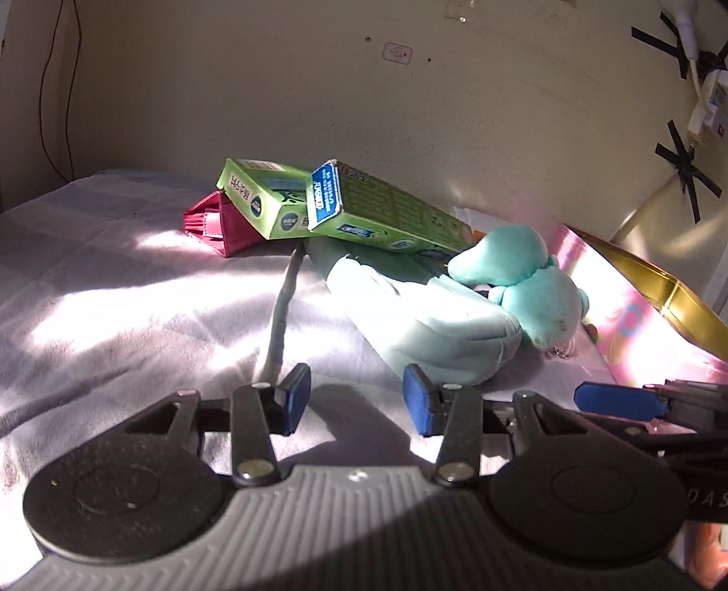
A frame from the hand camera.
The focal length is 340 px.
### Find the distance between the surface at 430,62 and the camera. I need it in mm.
~331 millimeters

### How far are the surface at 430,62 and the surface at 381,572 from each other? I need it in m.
~0.440 meters

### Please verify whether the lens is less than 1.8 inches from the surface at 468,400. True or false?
False

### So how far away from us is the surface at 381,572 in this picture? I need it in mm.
~37 millimeters

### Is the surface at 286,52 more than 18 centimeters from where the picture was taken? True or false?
True

